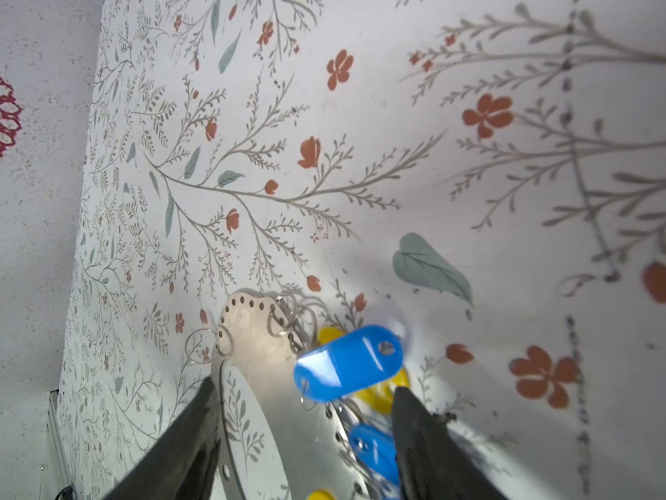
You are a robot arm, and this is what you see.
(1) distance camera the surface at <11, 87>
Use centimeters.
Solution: 38.2
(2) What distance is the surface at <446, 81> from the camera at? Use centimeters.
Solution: 11.0
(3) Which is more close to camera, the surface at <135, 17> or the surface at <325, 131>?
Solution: surface at <325, 131>
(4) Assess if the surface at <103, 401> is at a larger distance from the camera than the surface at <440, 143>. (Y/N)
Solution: Y
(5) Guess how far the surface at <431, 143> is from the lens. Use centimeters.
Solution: 11.3
